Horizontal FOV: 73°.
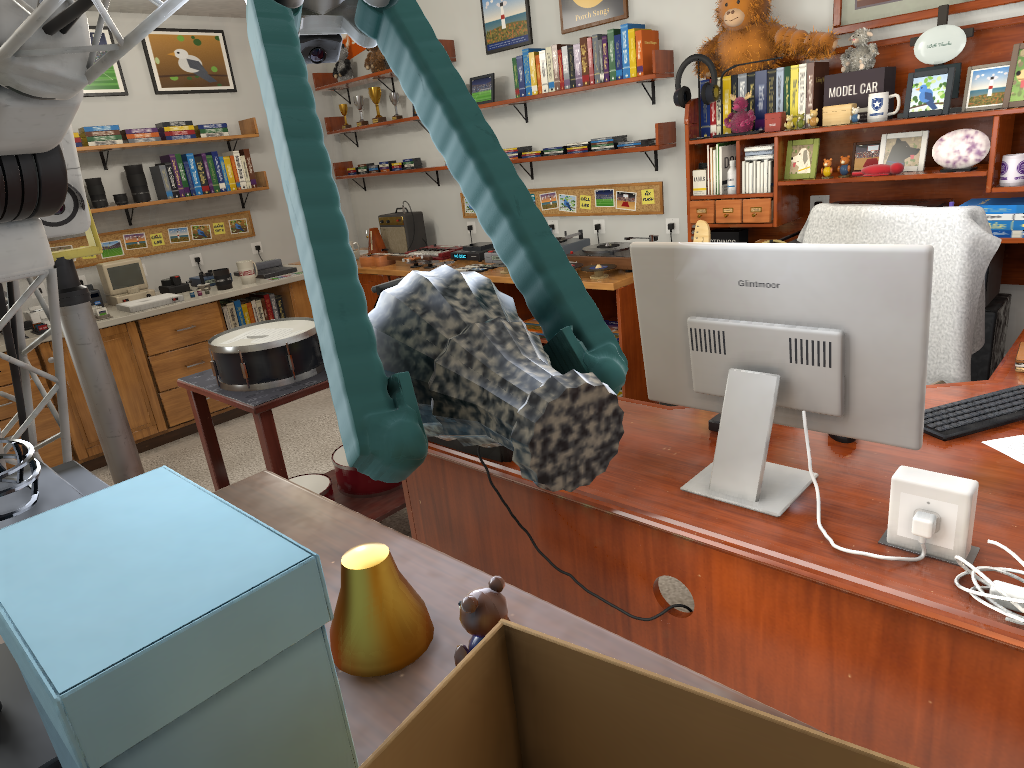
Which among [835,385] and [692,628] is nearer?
[835,385]

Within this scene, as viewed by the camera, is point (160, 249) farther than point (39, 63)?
Yes

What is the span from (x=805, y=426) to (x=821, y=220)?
48.07 inches

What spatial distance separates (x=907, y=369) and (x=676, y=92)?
7.471 feet

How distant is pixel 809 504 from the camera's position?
1266 mm

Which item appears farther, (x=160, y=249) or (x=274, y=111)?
(x=160, y=249)

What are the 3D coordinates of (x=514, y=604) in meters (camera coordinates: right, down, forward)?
(0.002, 0.200, 0.623)

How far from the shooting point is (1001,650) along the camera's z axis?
3.142ft

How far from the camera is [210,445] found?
2.47 m

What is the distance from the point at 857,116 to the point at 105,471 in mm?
4029

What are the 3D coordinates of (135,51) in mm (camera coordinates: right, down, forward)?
(-2293, -2025, 4186)

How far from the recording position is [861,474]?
1.35 m

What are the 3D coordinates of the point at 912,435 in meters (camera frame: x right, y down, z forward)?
(0.692, 0.089, 1.187)

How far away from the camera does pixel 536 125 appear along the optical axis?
13.036ft

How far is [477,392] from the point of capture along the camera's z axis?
0.32m

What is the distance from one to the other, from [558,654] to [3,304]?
813 millimetres

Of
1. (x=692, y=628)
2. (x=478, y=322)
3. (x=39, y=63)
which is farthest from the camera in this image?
(x=692, y=628)

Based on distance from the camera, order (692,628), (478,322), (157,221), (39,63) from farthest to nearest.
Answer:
(157,221), (692,628), (39,63), (478,322)

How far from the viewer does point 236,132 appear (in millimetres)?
4699

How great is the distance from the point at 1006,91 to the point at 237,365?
2.69 meters

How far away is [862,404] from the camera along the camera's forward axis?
122.4 cm

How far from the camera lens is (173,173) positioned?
14.026 feet

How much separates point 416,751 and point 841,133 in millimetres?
3178
